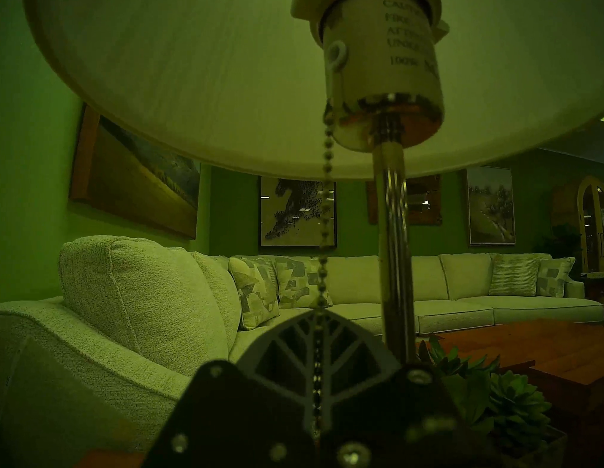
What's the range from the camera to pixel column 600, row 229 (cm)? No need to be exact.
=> ~284 centimeters.
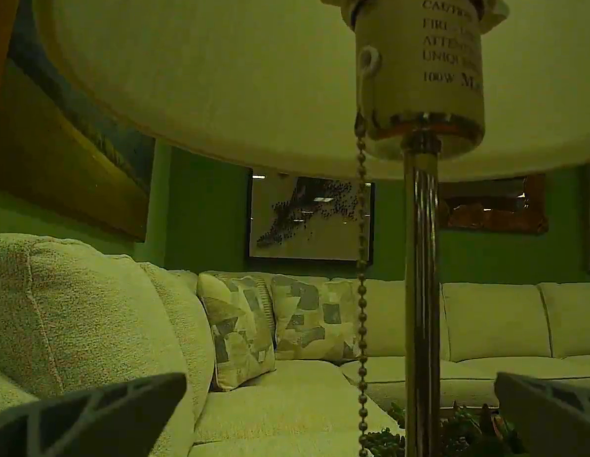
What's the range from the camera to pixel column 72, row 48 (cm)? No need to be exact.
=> ~15 centimeters.
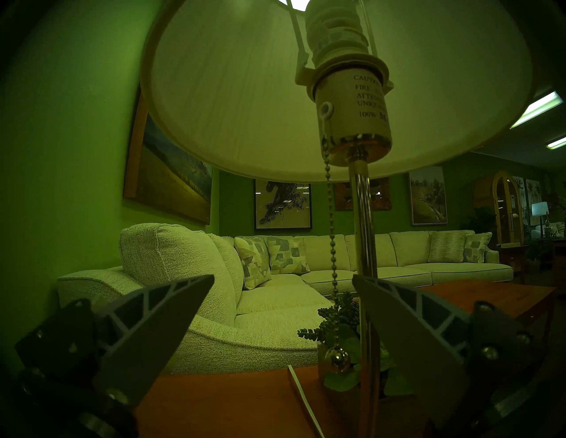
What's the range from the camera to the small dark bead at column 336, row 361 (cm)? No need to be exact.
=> ~11 centimeters.
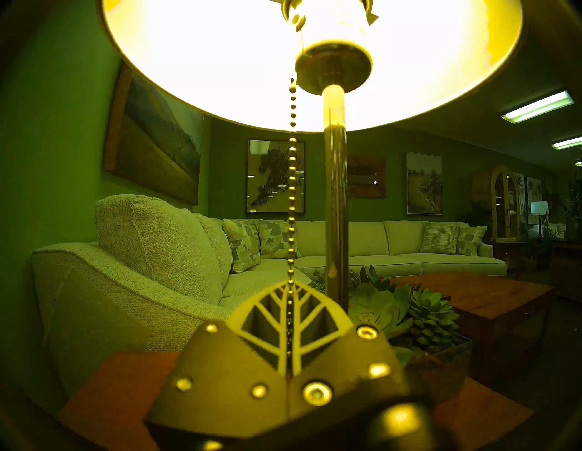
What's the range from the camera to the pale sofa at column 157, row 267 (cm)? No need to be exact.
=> ~53 centimeters.
